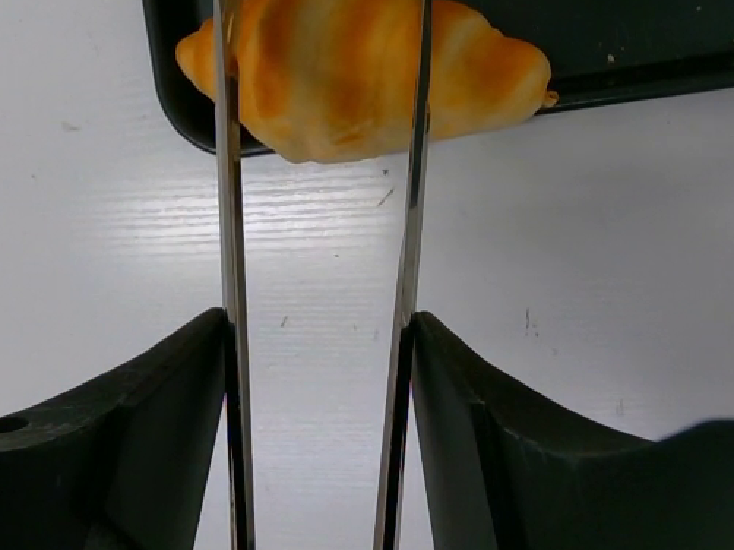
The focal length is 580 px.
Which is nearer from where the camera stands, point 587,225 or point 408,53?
point 408,53

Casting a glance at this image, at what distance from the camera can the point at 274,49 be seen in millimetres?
200

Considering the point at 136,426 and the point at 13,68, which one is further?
the point at 13,68

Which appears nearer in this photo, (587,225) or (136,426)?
(136,426)

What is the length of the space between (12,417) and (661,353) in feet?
0.83

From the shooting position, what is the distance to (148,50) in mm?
274

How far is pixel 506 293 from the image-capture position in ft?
0.87

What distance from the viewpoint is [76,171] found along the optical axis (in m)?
0.29

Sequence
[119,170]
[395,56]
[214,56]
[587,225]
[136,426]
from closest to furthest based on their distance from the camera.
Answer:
1. [136,426]
2. [395,56]
3. [214,56]
4. [587,225]
5. [119,170]

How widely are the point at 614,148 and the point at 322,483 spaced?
21.3 cm

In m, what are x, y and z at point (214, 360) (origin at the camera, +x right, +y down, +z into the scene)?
(-0.035, 0.020, 0.132)

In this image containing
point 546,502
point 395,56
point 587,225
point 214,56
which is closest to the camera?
point 546,502

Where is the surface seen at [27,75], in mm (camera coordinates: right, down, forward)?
(-180, -105, 289)

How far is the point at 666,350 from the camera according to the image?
25.6cm

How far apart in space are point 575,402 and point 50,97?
30.3 cm

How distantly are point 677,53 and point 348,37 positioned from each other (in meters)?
0.14

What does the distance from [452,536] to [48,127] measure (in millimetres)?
293

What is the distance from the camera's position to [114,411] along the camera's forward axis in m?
0.08

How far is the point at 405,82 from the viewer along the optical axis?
0.20 m

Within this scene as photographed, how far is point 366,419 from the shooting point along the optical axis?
0.29 meters

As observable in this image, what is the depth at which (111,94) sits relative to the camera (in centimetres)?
28.2

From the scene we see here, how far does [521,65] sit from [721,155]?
0.330ft

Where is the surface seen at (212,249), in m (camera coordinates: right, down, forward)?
(-0.078, -0.013, 0.287)
